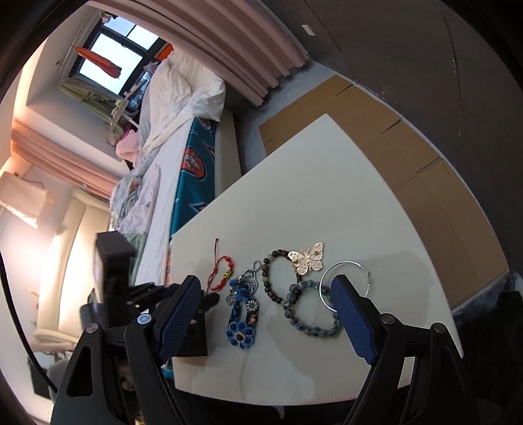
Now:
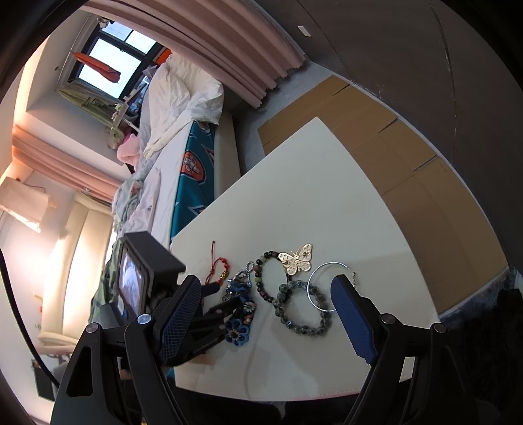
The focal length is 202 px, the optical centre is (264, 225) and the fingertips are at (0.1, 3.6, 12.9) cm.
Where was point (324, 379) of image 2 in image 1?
[333, 383]
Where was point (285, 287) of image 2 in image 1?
[296, 287]
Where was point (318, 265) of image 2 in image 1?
[330, 264]
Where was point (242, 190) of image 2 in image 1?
[246, 187]
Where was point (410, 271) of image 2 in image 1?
[424, 271]
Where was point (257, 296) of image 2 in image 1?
[264, 296]
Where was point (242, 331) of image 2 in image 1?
[248, 333]
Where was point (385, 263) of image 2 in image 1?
[399, 262]
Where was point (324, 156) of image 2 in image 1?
[333, 153]
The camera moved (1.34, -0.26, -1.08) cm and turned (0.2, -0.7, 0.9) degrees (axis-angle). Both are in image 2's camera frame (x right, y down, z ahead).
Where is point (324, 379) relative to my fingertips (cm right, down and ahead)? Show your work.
In image 1: (333, 383)
Lens distortion: too large to triangulate
Estimated depth ≈ 14.9 cm
Right of the camera ≈ 5.9 cm
Down from the camera ≈ 15.2 cm
Offset = (right, down, depth) - fingertips = (5.9, 15.2, 14.9) - (0.1, 3.6, 12.9) = (5.8, 11.6, 2.0) cm
If I closed now, would that point be between the fingertips? no
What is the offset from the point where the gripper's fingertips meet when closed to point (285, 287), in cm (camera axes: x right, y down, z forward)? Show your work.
In image 1: (296, 287)
Lens distortion: small
Without the rotation = (296, 287) rotated by (-0.2, 0.7, -0.9) degrees = (300, 287)
Disparity in x = 300 - 285 = 15 px
Pixels from centre = 300 - 264 = 36 px
Depth = (focal length · move right - pixels from centre · move ahead) / disparity = (202 · 1.34 - 36 · (-1.08)) / 15 = (270.68 - (-38.88)) / 15 = 309.56 / 15 = 20.6 cm
Right of the camera ≈ 2.3 cm
Down from the camera ≈ 6.6 cm
Offset = (right, down, depth) - fingertips = (2.3, 6.6, 20.6) - (0.1, 3.6, 12.9) = (2.2, 3.0, 7.7) cm
If I closed now, would that point be between the fingertips? no
